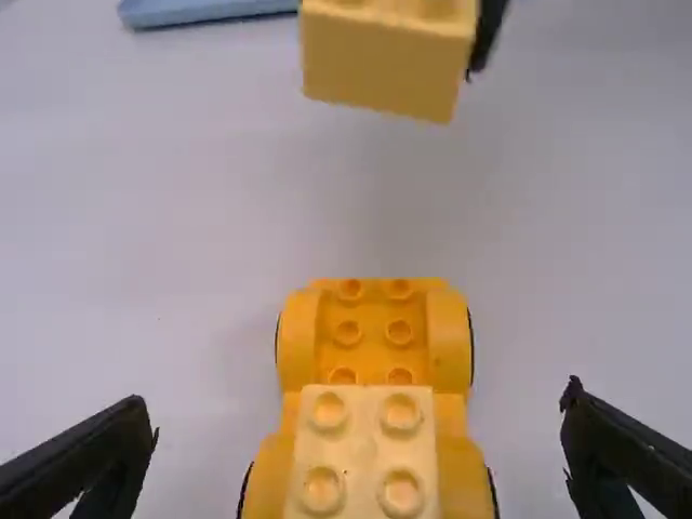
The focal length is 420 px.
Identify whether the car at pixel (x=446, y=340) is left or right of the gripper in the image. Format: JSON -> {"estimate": "right"}
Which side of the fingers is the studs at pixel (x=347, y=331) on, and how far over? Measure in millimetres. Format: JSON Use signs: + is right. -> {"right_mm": -3}
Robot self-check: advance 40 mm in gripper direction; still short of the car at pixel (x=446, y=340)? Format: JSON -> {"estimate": false}
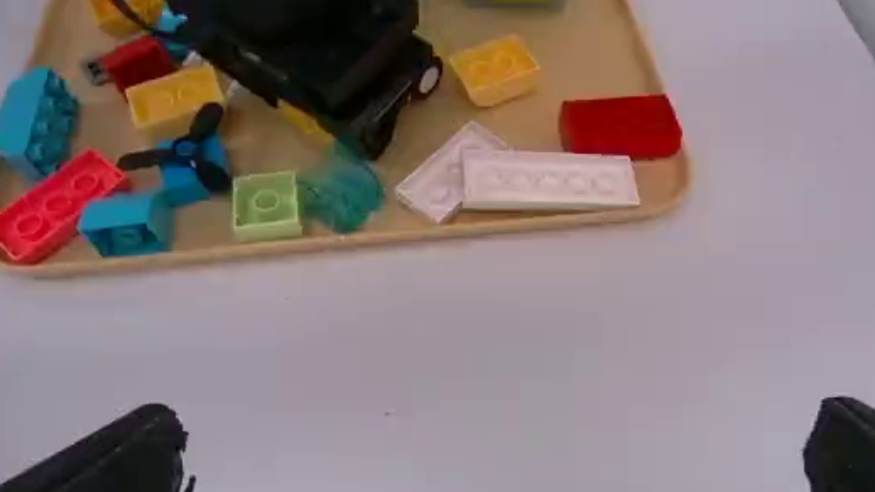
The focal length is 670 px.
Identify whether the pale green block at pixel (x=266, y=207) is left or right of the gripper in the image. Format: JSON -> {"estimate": "left"}
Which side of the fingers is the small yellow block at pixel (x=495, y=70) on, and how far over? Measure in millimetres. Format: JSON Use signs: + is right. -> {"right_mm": -2}
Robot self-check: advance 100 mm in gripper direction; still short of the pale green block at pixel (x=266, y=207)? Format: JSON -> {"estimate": true}
